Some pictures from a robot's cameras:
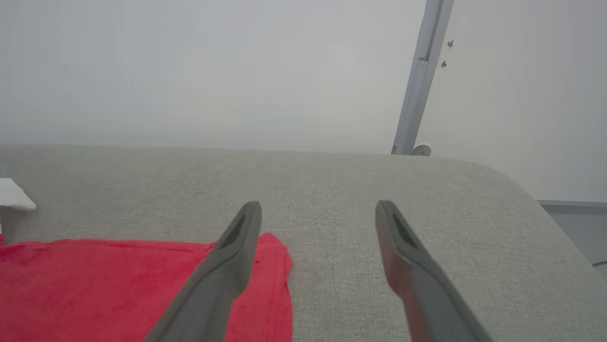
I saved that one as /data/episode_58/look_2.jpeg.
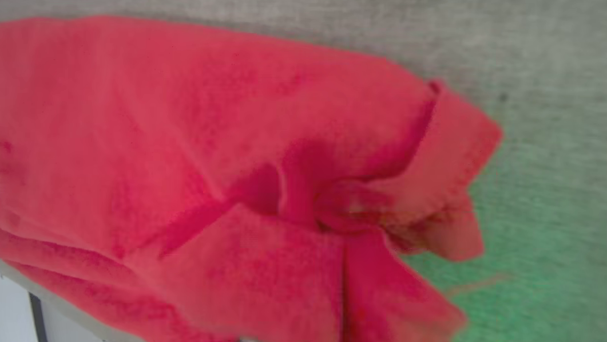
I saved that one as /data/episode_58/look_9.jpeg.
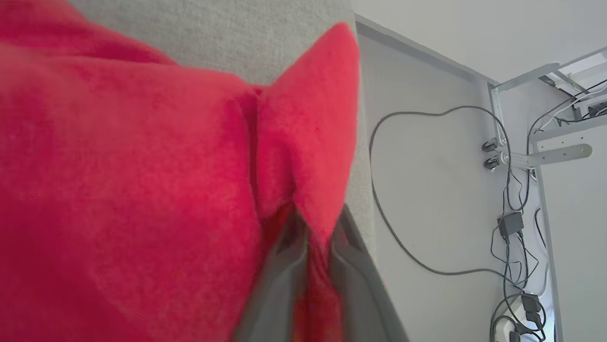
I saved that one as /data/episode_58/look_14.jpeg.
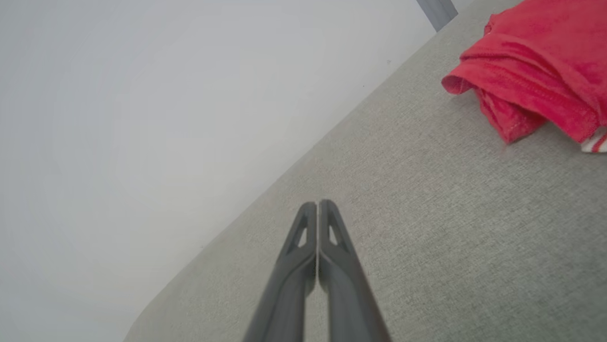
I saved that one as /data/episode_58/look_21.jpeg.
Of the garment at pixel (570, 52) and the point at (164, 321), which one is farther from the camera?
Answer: the point at (164, 321)
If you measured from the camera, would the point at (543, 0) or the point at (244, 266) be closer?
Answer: the point at (543, 0)
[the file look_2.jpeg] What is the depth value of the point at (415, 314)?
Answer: 71 millimeters
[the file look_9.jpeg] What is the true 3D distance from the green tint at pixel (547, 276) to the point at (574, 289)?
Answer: 7 millimeters
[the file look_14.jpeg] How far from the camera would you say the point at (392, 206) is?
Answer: 544 millimeters
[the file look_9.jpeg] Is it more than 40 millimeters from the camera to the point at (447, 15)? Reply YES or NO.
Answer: YES
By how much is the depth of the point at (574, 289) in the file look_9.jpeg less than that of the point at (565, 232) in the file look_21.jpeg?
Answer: 76 millimeters
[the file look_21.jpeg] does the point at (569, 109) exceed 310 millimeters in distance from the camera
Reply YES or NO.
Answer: NO
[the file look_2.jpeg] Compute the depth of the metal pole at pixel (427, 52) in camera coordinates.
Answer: 527 millimeters
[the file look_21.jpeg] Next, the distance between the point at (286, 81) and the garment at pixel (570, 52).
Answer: 422 millimeters
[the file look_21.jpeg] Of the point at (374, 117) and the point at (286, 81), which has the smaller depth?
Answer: the point at (374, 117)
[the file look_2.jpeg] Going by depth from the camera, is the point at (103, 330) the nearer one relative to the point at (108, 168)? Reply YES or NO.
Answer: YES
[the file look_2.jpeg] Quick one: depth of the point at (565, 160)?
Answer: 664 millimeters
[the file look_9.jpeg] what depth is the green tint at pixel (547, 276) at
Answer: 69 millimeters
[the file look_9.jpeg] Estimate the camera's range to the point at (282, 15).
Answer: 81 millimeters
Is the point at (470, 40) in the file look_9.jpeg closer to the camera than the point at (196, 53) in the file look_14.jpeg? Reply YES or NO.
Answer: YES
